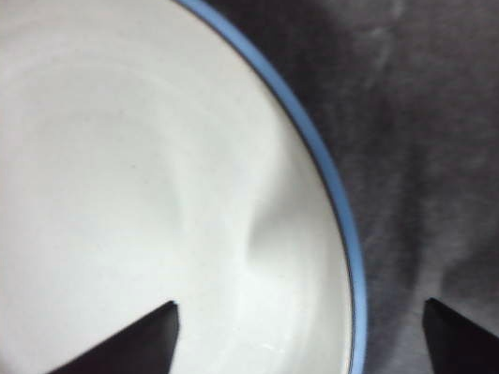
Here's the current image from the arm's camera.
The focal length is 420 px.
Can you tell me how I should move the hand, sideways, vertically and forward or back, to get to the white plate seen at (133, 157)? Head 62 millimetres left, 34 millimetres up and 49 millimetres forward.
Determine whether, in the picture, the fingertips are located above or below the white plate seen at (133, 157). The fingertips appear below the white plate seen at (133, 157) in the picture.
